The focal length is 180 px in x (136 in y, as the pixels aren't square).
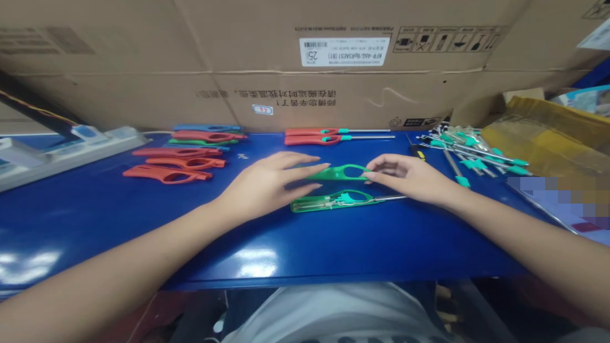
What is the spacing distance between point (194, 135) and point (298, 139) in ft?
0.74

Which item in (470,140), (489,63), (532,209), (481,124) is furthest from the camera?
(481,124)

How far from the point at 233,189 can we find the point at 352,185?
0.19 metres

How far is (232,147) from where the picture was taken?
0.42 metres

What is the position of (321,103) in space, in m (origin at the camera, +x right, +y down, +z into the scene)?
(0.038, -0.198, 0.380)

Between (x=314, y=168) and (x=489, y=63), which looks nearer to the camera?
(x=314, y=168)

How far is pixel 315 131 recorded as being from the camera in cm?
43.1

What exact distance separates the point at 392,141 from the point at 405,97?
125 mm

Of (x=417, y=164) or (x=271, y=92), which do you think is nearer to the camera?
(x=417, y=164)

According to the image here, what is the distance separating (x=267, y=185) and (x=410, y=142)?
1.193 ft

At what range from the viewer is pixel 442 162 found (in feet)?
1.19

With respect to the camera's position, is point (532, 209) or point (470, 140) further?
point (470, 140)

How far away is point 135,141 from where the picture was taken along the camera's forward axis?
1.444 ft

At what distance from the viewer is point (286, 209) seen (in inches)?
10.69

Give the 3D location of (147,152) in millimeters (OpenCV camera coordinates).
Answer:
(-307, -52, 387)

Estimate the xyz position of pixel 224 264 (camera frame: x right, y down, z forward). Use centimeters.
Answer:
(-9.8, 15.3, 23.8)

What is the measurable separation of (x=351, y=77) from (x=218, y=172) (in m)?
0.35

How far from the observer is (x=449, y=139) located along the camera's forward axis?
378 millimetres

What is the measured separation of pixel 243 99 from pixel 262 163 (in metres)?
0.25

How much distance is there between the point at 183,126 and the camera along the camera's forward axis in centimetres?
44.7

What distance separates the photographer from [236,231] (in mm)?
230

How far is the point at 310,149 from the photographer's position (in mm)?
408

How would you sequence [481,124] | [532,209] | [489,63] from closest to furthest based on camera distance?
1. [532,209]
2. [489,63]
3. [481,124]
